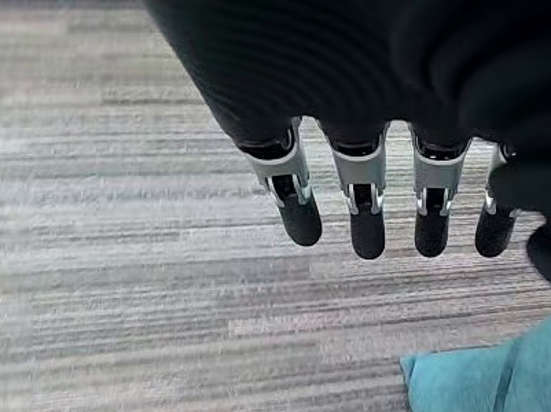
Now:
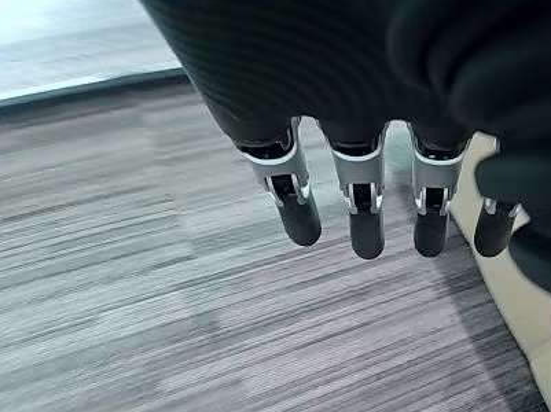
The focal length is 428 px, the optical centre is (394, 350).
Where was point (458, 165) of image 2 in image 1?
on the gripper
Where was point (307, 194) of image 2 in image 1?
on the gripper
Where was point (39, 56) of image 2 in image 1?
out of view
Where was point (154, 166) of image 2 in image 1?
hidden
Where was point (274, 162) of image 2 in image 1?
on the gripper
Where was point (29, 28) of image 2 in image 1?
out of view
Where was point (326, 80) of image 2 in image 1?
on the gripper
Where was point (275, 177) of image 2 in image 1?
on the gripper
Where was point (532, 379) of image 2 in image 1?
out of view
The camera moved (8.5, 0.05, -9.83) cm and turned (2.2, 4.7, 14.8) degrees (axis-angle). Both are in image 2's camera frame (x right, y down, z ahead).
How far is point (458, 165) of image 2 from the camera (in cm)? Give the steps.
In image 1: it moves with the camera, so can't triangulate
Estimated depth ≈ 16.2 cm
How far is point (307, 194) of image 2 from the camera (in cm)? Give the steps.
In image 1: it moves with the camera, so can't triangulate
Estimated depth ≈ 16.4 cm
